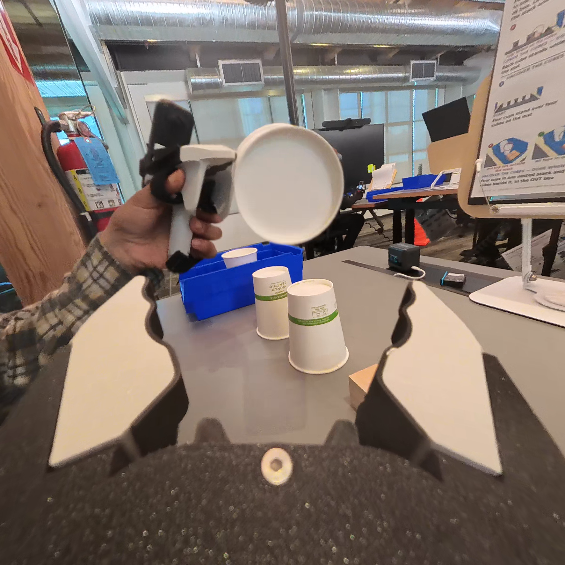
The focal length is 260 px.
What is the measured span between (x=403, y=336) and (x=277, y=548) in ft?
0.235

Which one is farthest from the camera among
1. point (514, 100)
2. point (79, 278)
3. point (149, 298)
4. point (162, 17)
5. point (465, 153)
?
point (162, 17)

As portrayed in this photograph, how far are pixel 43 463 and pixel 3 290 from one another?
3.143 meters

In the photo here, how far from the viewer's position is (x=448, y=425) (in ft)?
0.198

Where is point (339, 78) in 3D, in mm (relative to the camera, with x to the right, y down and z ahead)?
(1020, -3642, 4710)

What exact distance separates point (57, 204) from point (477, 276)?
3.221 ft

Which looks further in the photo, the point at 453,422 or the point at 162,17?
the point at 162,17

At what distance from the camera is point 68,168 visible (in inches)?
25.21

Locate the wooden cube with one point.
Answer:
(362,388)

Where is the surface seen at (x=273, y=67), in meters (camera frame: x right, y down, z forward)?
(-0.141, -3.489, 4.266)

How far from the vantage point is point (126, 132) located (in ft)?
13.414

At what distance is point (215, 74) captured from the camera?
3.986 m

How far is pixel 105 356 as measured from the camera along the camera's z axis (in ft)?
0.243

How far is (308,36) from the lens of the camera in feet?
10.682

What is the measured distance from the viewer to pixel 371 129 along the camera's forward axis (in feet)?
14.979

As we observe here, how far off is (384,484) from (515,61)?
59.8 cm

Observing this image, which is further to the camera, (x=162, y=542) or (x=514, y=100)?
(x=514, y=100)

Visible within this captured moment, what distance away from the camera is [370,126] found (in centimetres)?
454.7
